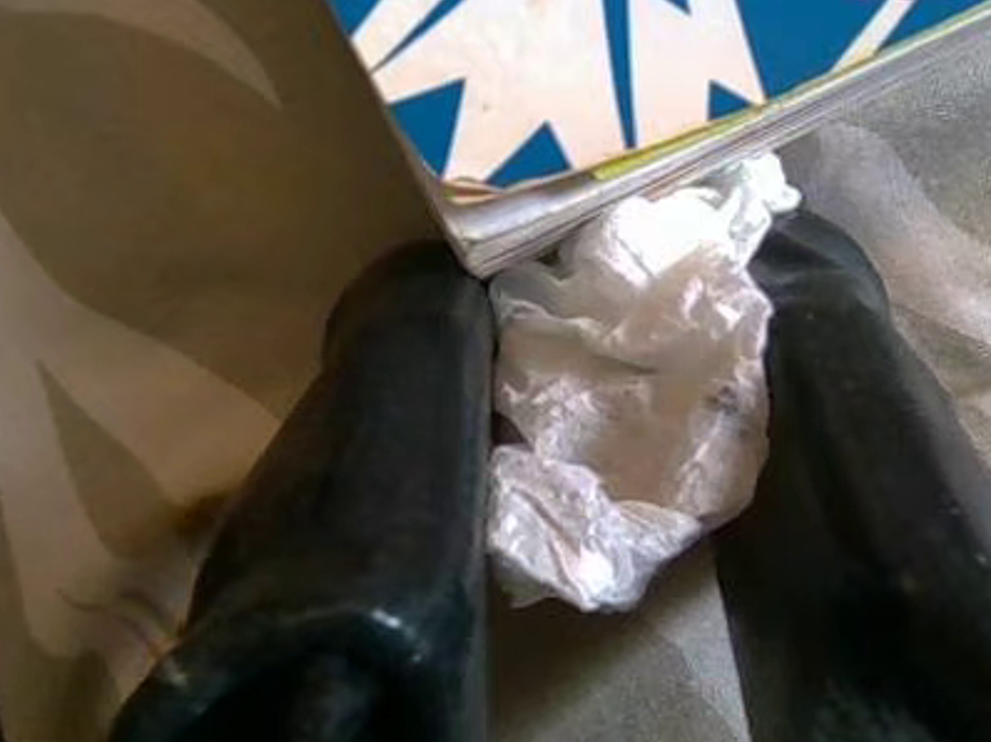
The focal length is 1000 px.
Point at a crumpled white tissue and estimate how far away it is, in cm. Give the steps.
Location: (616, 409)
Edge pixels: (638, 602), (647, 201)
Size in the image = √((647 − 638)² + (602 − 201)²) = 401 px
Real size ≈ 3.1 cm
Depth = focal length × real size ÷ size in the image = 1000 × 3.1 ÷ 401 = 7.7 cm
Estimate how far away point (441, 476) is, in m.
0.062
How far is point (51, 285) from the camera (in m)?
0.099
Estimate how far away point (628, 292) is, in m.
0.076
